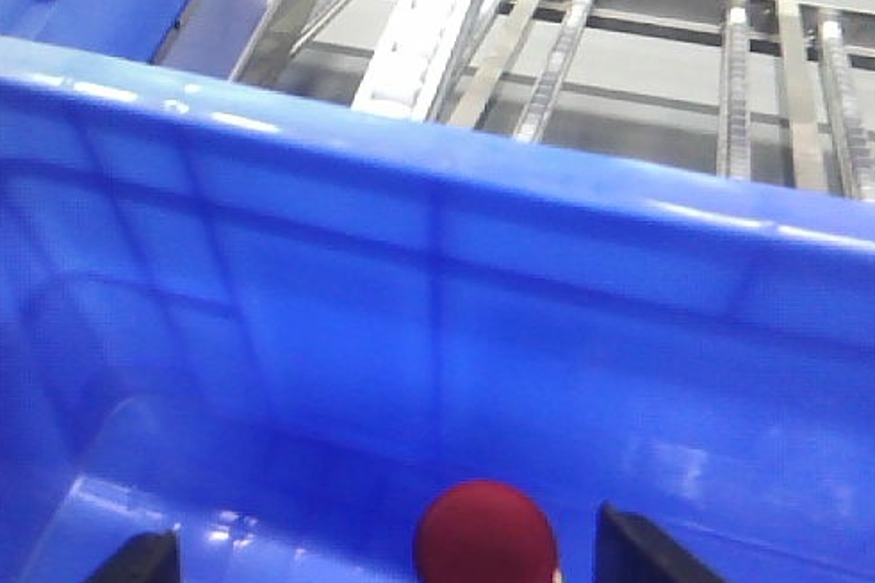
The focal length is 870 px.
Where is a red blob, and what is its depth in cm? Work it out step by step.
Pixel: (487, 560)
Edge pixels: (421, 577), (552, 529)
Size in the image = √((552 − 421)² + (577 − 529)²) = 140 px
Physical size ≈ 3.7 cm
Depth = focal length × physical size / size in the image = 870 × 3.7 / 140 = 23.0 cm
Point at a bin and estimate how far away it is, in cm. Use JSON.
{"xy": [122, 298], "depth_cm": 27.9}
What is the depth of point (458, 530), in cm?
23.0
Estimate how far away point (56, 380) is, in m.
0.296
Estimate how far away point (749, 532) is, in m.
0.281
